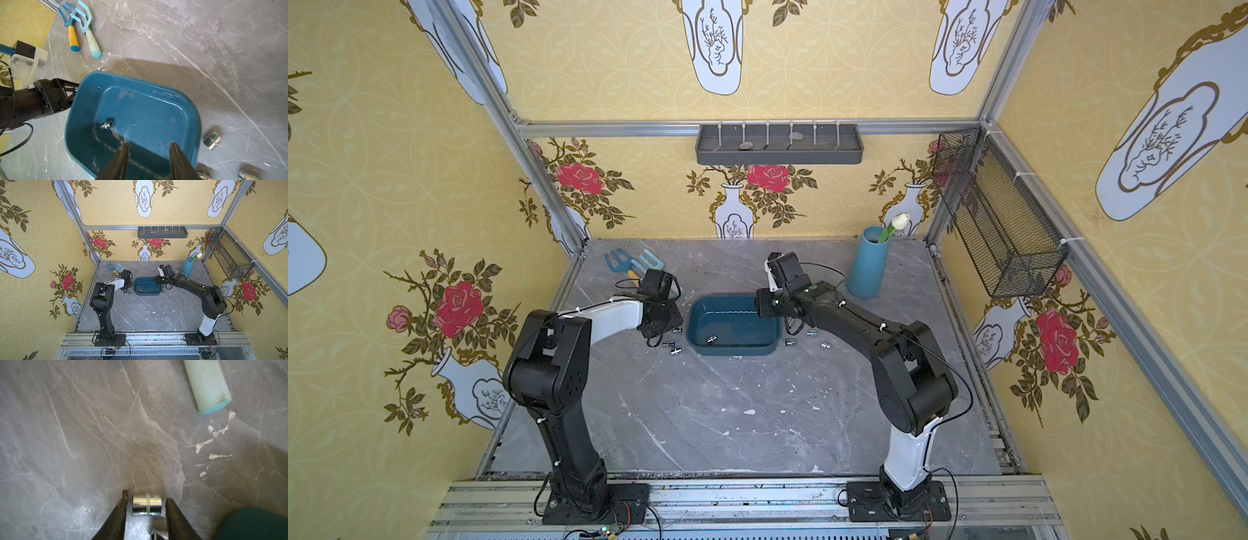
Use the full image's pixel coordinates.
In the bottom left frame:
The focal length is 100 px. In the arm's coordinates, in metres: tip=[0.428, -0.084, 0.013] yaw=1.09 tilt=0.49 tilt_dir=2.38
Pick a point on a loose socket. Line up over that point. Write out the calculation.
Loose socket: at (146, 503)
Where the gripper would land: (144, 504)
Error right in the image ≈ 0.001 m
Error up in the image ≈ 0.003 m
Image right, in the arm's axes = (cos(yaw), sin(yaw)) = (cos(1.09), sin(1.09)) = (0.462, 0.887)
Image up, in the arm's axes = (-sin(yaw), cos(yaw)) = (-0.887, 0.462)
Move = error right × image right + error up × image up = 0.001 × (0.462, 0.887) + 0.003 × (-0.887, 0.462) = (-0.002, 0.002) m
Target = tip + move = (0.428, -0.084) + (-0.002, 0.002) = (0.426, -0.082) m
Distance to move = √((-0.002)² + 0.002²) = 0.003 m
Lined up to begin with (within 0.02 m)? 0.003 < 0.02, so yes
